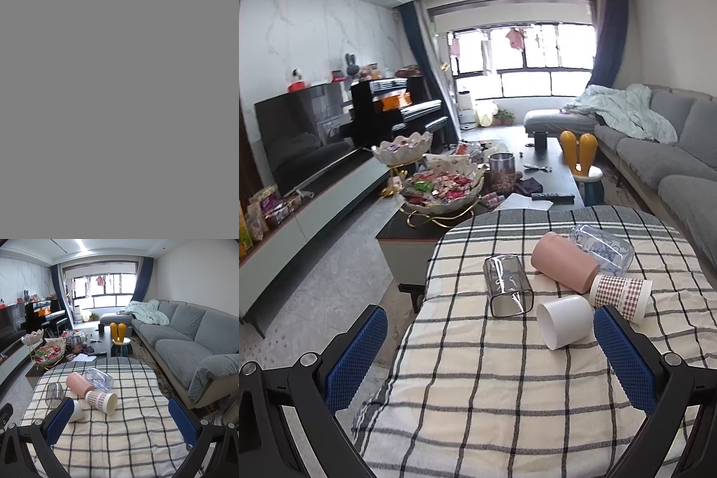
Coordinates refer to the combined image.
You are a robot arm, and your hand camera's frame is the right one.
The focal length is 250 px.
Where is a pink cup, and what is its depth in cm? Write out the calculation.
Pixel: (564, 259)
Endpoints: (555, 280), (575, 245)
Size in pixels = √((575 - 555)² + (280 - 245)²) = 40 px
Actual size ≈ 6.9 cm
Distance from the camera = focal length · actual size / size in pixels = 250 · 6.9 / 40 = 43.1 cm
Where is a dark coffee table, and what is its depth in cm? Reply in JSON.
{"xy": [550, 171], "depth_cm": 111.9}
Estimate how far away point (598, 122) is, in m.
2.137
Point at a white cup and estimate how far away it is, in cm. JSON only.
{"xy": [564, 321], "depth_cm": 29.7}
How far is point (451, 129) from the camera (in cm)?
319.6
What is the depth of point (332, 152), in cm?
179.5
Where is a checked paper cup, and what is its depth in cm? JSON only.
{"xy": [623, 295], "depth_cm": 32.2}
